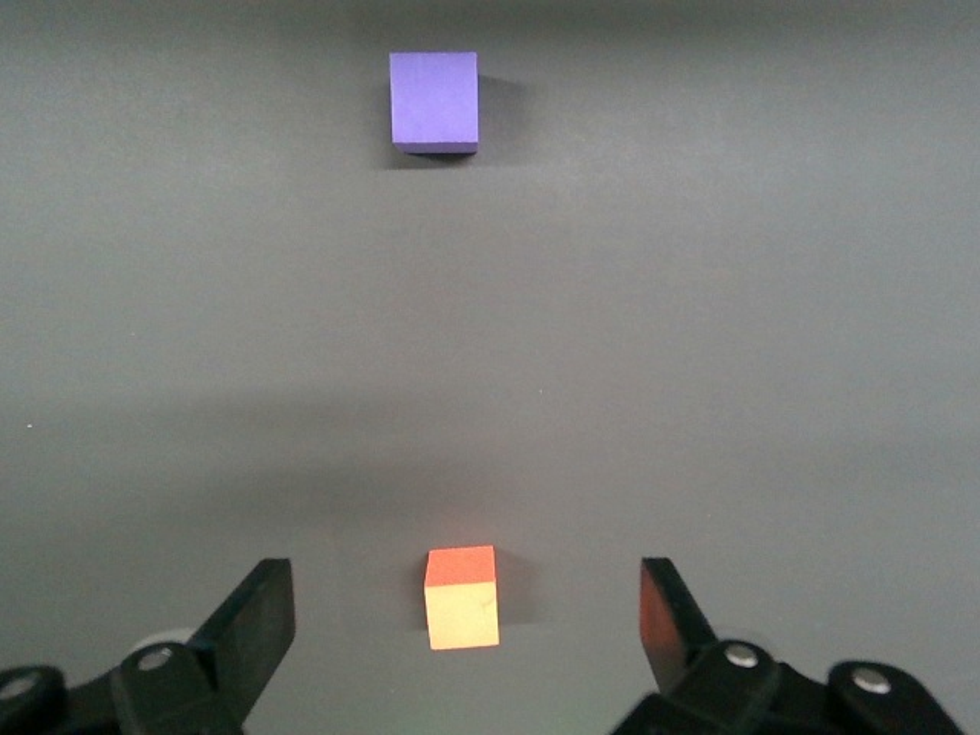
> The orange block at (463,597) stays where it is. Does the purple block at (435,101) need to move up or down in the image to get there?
Down.
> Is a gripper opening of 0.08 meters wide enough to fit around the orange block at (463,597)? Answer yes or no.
Yes.
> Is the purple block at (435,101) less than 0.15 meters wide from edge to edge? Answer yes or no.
Yes.
